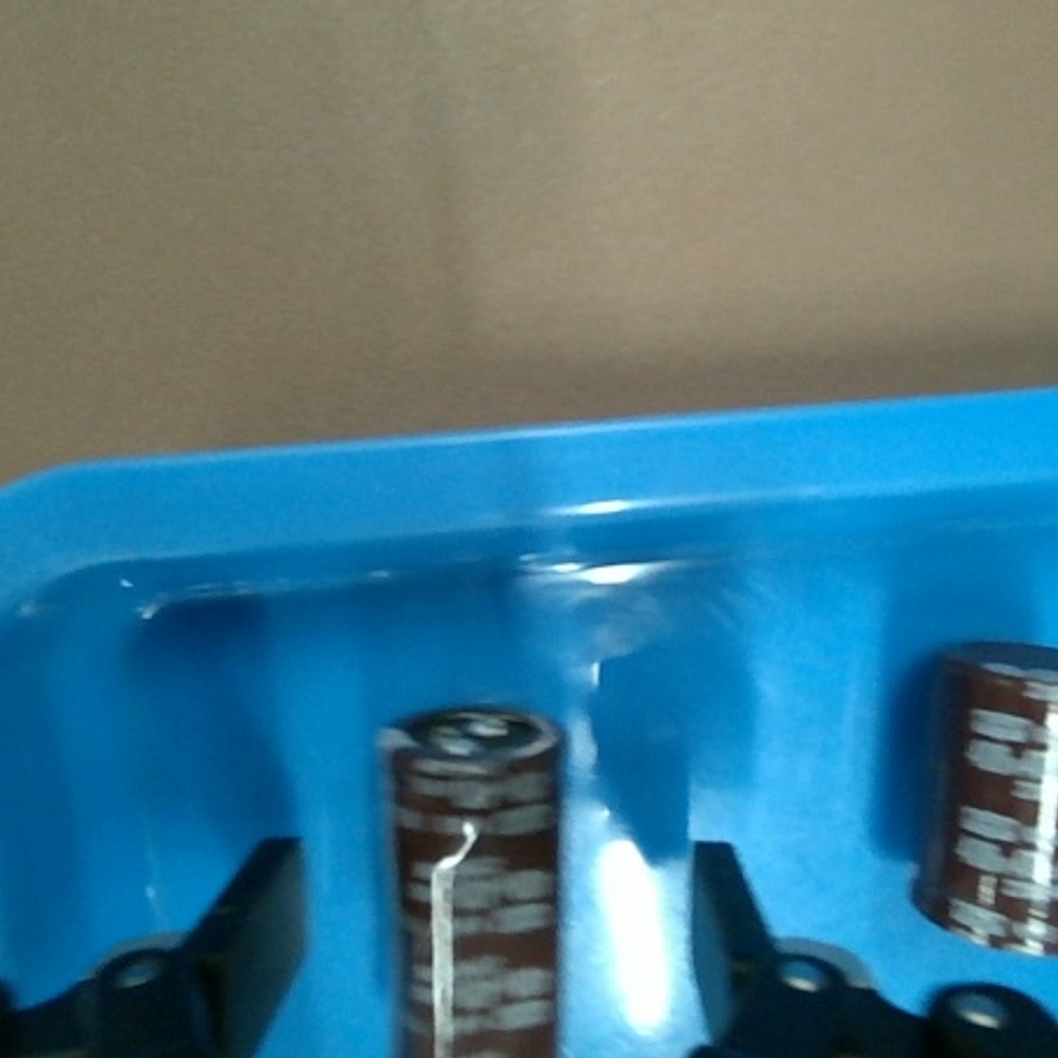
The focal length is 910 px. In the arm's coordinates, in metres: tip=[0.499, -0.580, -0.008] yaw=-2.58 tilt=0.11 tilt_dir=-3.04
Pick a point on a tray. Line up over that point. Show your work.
Tray: pixel (141, 664)
Spot straight below the gripper: (494, 912)
Error right in the image: about -0.058 m
Error up in the image: about 0.049 m
Image right, in the arm's axes = (cos(yaw), sin(yaw)) = (cos(-2.58), sin(-2.58)) = (-0.846, -0.533)
Image up, in the arm's axes = (-sin(yaw), cos(yaw)) = (0.533, -0.846)
Move = error right * image right + error up * image up = -0.058 * (-0.846, -0.533) + 0.049 * (0.533, -0.846) = (0.075, -0.011) m
Goal = tip + move = (0.499, -0.580) + (0.075, -0.011) = (0.574, -0.591) m
Distance to move = sqrt(0.075^2 + (-0.011)^2) = 0.076 m
Lined up before moving (within 0.02 m)? 0.076 >= 0.02, so no
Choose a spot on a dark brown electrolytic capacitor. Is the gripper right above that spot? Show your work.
Dark brown electrolytic capacitor: pixel (1028, 713)
Spot straight below the gripper: (494, 912)
Error right in the image: about 0.083 m
Error up in the image: about 0.041 m
Image right, in the arm's axes = (cos(yaw), sin(yaw)) = (cos(-2.58), sin(-2.58)) = (-0.846, -0.533)
Image up, in the arm's axes = (-sin(yaw), cos(yaw)) = (0.533, -0.846)
Move = error right * image right + error up * image up = 0.083 * (-0.846, -0.533) + 0.041 * (0.533, -0.846) = (-0.048, -0.079) m
Goal = tip + move = (0.499, -0.580) + (-0.048, -0.079) = (0.451, -0.659) m
Distance to move = sqrt((-0.048)^2 + (-0.079)^2) = 0.092 m
Lined up (within 0.02 m)? 0.092 >= 0.02, so no
